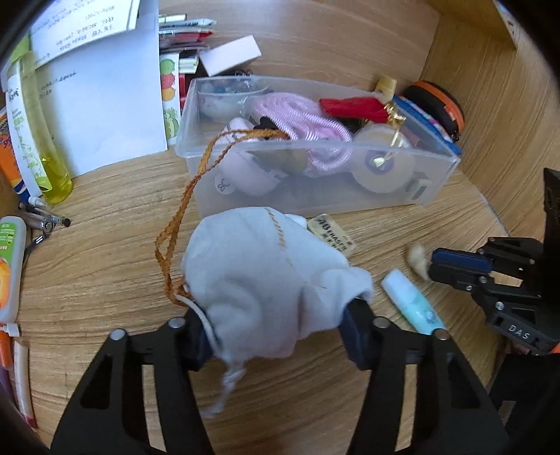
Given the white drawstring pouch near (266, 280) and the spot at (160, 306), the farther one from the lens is the spot at (160, 306).
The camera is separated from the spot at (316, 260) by 10.0cm.
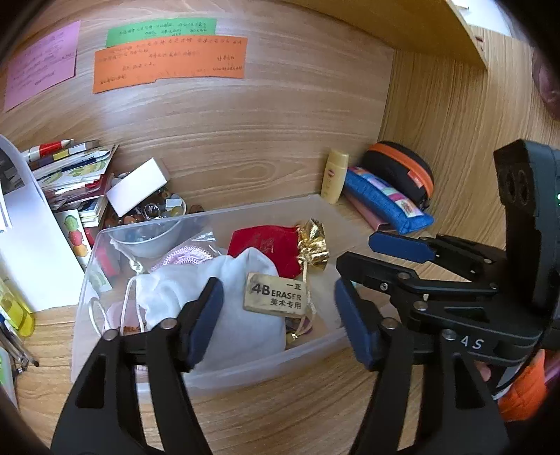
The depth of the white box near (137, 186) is 19.4cm.
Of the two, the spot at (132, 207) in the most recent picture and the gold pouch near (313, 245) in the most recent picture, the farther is the spot at (132, 207) in the most recent picture.
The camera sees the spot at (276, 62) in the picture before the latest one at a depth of 27.8cm.
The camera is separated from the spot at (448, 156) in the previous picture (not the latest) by 17.1cm.
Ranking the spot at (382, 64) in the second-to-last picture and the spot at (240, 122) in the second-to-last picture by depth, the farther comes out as the spot at (382, 64) in the second-to-last picture.
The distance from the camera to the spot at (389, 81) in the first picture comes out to 31.6cm.
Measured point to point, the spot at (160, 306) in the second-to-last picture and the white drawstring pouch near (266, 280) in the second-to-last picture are 7.7cm apart.
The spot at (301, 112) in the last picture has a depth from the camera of 31.8cm.
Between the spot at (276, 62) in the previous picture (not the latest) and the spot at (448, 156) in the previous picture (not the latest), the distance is 29.1cm.
